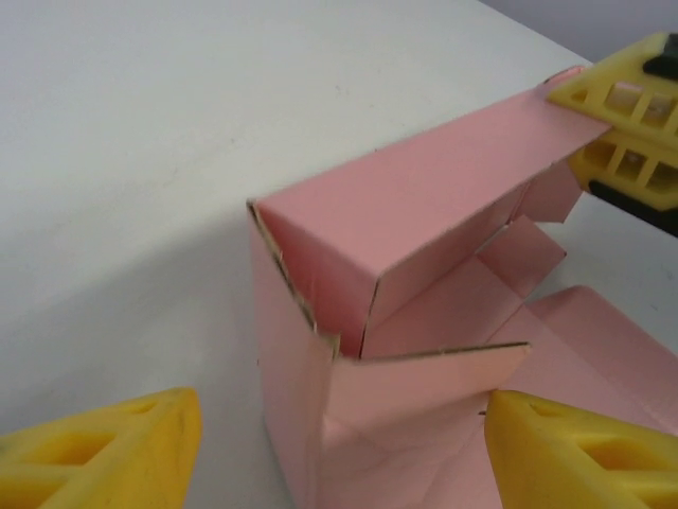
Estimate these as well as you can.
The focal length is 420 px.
Comparing the point at (667, 313) and the point at (367, 79), the smaller distance from the camera belongs to the point at (667, 313).
Comparing the point at (522, 288) and the point at (487, 185), the smaller distance from the camera belongs to the point at (487, 185).
Comparing the point at (403, 125) and the point at (21, 308), the smaller distance from the camera belongs to the point at (21, 308).
The point at (522, 288) and the point at (487, 185) sit about 0.16 m from each other.
Relative to the camera, the point at (68, 172) sits at a depth of 0.21 m.
